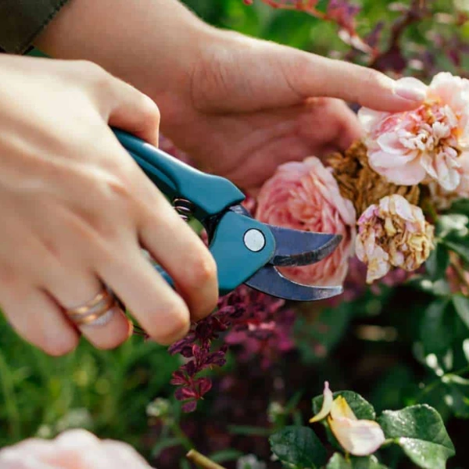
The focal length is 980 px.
[INFO] the stacked ring on finger at [94, 309] actual length: 2.0 centimetres
[INFO] the pruning shears aperture needed: 5.1 centimetres
[INFO] lens-to-pruning shears distance: 47.4 centimetres
